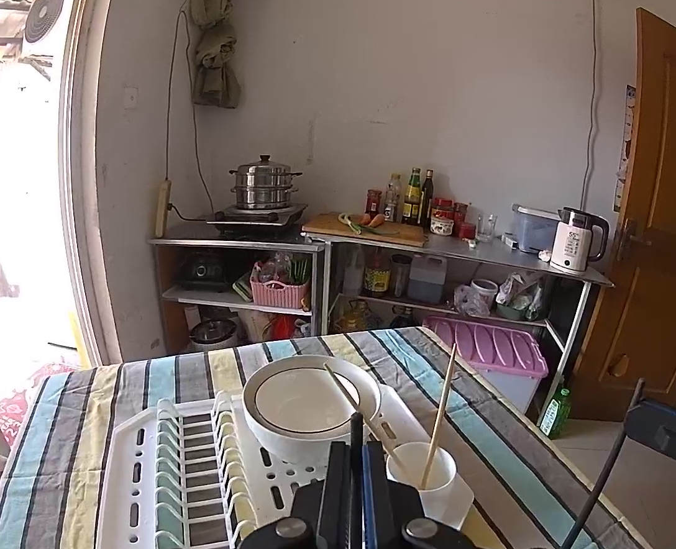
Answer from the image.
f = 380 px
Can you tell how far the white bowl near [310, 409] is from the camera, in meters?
It's 0.414 m away.

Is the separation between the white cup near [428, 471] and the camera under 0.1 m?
No

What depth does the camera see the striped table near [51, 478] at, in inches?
Looks like 12.7 in.

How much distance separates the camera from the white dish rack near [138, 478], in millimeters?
Approximately 345 mm.

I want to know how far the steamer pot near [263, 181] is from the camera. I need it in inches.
I'd say 58.7 in.

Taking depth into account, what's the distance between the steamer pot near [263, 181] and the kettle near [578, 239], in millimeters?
Just about 1212 mm.

